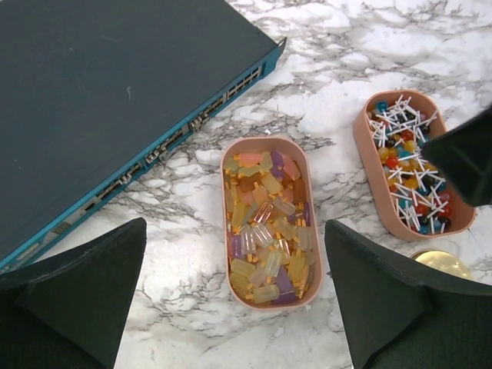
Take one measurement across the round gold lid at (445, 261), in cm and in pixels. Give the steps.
Real size ≈ 6.3 cm
Endpoints: (419, 253), (469, 270)
Size in the image = √((469 - 419)² + (270 - 253)²) = 53 px
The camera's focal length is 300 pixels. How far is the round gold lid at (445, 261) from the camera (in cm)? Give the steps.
Depth = focal length × real size / size in the image = 300 × 6.3 / 53 = 35.7 cm
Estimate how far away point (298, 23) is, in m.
0.466
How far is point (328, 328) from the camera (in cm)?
33.5
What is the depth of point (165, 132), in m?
0.346
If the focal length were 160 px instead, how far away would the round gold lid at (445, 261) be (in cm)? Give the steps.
Depth = focal length × real size / size in the image = 160 × 6.3 / 53 = 19.0 cm
